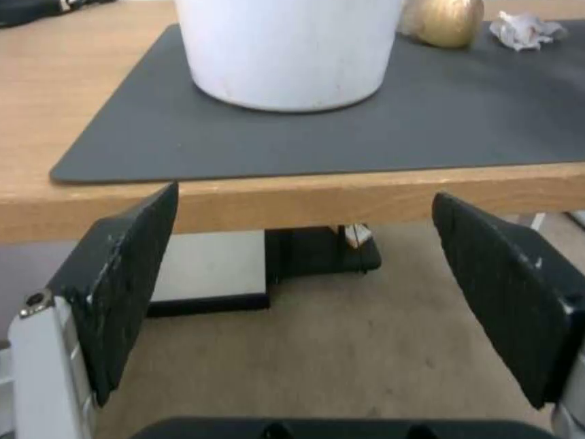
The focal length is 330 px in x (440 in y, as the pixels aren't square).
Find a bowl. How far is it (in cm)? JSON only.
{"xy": [292, 31], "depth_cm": 23.2}
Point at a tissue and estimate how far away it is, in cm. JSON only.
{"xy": [524, 28], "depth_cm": 43.7}
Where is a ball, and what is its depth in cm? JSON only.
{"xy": [443, 7], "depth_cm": 41.0}
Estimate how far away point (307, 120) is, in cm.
26.2
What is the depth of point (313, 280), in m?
1.24
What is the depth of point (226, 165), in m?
0.21
